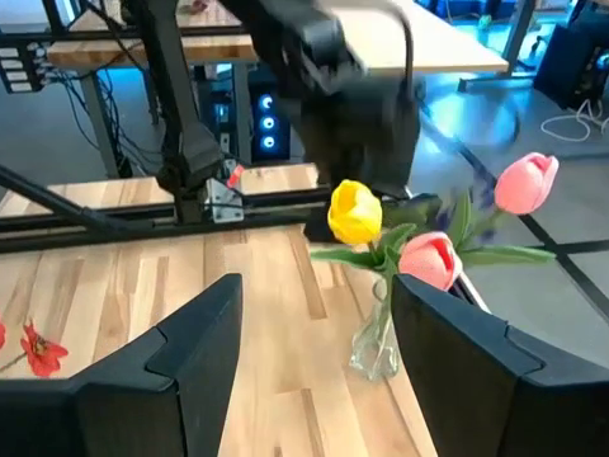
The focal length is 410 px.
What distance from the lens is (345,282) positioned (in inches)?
24.33

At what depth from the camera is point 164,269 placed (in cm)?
62.5

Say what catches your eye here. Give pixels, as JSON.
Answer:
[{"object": "yellow tulip", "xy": [353, 211]}]

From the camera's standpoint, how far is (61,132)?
259.6 centimetres

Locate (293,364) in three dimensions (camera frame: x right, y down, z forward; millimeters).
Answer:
(-14, 168, 511)

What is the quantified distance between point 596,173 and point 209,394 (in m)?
3.035

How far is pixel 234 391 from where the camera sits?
48.2 centimetres

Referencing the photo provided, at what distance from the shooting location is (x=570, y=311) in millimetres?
1694

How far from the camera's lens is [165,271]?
62.3 centimetres

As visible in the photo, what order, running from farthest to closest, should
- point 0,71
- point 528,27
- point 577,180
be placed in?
point 528,27
point 577,180
point 0,71

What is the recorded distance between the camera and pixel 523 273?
72.70 inches

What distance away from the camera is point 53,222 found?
0.669 m

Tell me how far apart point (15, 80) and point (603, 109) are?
3.626m

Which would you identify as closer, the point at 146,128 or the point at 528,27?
the point at 146,128

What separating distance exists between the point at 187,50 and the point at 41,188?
3.448 ft

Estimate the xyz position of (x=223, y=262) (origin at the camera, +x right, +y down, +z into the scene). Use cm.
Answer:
(-12.6, 5.2, 64.2)

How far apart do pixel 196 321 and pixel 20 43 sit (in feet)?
5.955

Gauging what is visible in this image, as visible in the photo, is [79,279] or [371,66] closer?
[79,279]
